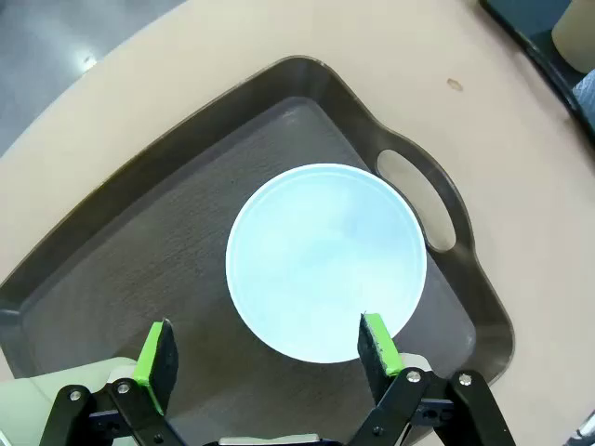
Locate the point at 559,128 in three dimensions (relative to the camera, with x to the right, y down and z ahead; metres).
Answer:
(0.261, -0.099, 0.242)

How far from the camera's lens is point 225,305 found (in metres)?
0.238

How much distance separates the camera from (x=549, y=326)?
0.729 ft

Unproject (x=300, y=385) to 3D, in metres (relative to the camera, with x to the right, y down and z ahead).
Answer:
(0.007, 0.113, 0.228)

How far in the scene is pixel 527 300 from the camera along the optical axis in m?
0.227

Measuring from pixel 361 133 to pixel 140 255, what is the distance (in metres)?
0.192

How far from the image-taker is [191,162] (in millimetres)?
254

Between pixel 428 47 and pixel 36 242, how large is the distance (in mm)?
410

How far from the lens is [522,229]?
0.234 metres

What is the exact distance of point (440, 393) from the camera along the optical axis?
0.090 metres

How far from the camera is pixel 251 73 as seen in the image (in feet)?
0.870

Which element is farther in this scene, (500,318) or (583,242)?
(583,242)

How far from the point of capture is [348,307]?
187 millimetres

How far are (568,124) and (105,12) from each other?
1789mm

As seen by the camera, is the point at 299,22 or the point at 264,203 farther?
the point at 299,22

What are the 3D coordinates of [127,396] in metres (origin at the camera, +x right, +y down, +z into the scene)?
(-0.048, 0.049, 0.083)

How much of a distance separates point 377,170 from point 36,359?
34.9cm

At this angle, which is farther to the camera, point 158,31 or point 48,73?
point 48,73

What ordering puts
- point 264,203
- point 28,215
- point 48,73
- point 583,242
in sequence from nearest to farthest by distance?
1. point 264,203
2. point 583,242
3. point 28,215
4. point 48,73

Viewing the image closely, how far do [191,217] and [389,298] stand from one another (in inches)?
6.02

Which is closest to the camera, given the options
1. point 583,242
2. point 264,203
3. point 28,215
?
point 264,203

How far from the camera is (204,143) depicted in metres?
0.251

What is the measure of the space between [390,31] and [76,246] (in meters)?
0.339
